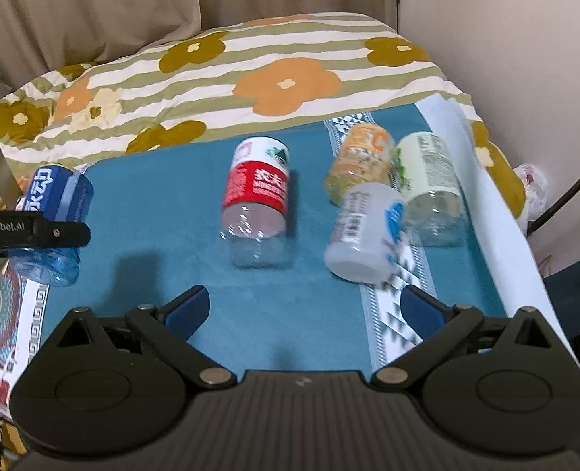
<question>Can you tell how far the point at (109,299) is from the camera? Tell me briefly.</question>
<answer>Maybe 11.3 inches.</answer>
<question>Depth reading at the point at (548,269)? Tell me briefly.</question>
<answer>Depth: 23.7 inches.</answer>
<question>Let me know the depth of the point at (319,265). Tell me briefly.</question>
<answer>Looks like 11.2 inches.</answer>
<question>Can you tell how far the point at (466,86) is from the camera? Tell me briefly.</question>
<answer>I'd estimate 31.0 inches.</answer>
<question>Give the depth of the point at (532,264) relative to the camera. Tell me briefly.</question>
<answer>7.8 inches or so.</answer>
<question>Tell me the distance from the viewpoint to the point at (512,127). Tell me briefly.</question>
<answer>Depth: 25.0 inches.</answer>
